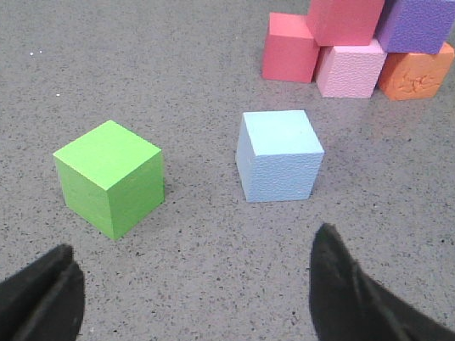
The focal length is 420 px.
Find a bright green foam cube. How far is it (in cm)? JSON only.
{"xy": [109, 170], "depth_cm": 31.3}
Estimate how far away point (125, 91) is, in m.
0.50
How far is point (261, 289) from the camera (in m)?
0.32
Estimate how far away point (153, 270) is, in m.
0.33
